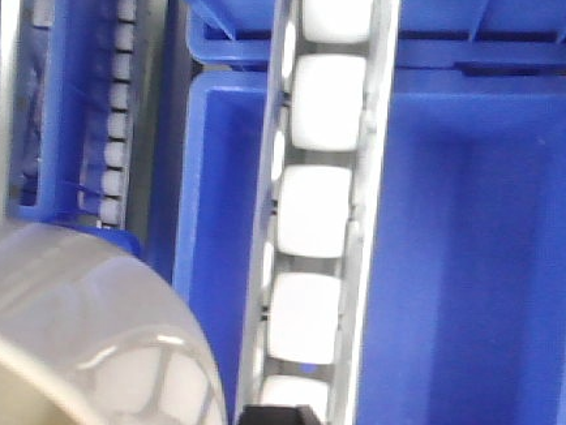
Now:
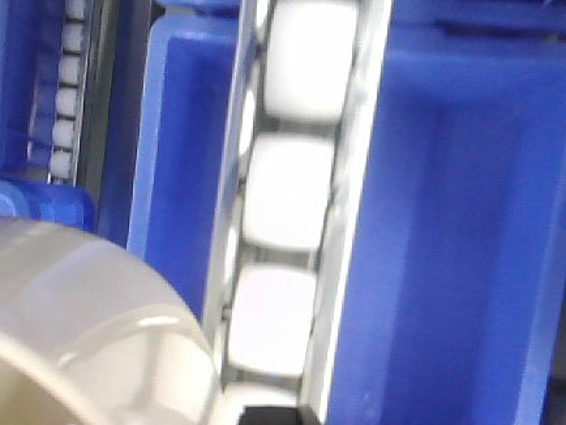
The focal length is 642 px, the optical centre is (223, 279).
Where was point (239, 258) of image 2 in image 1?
[275, 267]
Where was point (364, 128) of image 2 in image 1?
[376, 154]
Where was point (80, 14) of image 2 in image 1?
[126, 75]
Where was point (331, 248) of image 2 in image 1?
[352, 255]
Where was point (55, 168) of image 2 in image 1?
[104, 215]
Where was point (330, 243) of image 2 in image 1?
[351, 251]
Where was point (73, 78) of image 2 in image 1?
[120, 133]
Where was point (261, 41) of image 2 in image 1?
[287, 89]
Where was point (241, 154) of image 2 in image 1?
[274, 180]
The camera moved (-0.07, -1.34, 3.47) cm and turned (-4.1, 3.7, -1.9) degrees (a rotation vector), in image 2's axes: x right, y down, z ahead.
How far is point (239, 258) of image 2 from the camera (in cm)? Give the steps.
In image 1: (275, 267)
Lens distortion: small
Without the rotation = (275, 267) rotated by (4.1, -3.7, 1.9) degrees = (235, 222)
Shift in y = 222 − 258 = -36 px
Pixels from centre = 222 − 279 = -57 px
Depth = (focal length × move down − pixels from centre × move ahead) / shift = (642 × (-1.34) − (-57) × 3.47) / (-36) = (-860.28 − (-197.79)) / (-36) = -662.49 / (-36) = 18.4 cm
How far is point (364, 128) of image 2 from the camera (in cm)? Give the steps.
In image 1: (376, 154)
Lens distortion: small
Without the rotation = (376, 154) rotated by (4.1, -3.7, 1.9) degrees = (340, 112)
Shift in x = 340 − 364 = -24 px
Pixels from centre = 340 − 223 = 117 px
Depth = (focal length × move right − pixels from centre × move ahead) / shift = (642 × (-0.07) − 117 × 3.47) / (-24) = (-44.94 − 405.99) / (-24) = -450.93 / (-24) = 18.8 cm
